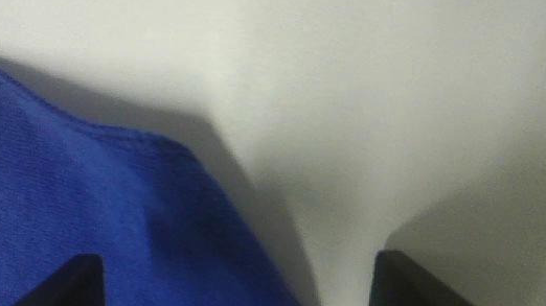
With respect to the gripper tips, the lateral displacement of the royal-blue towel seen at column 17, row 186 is 6.6 centimeters left.
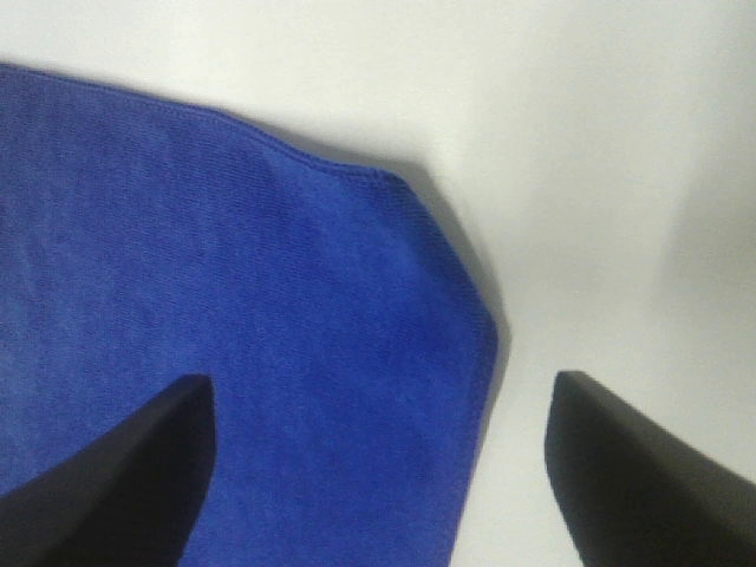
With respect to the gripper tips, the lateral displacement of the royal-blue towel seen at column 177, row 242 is 7.5 centimeters left.
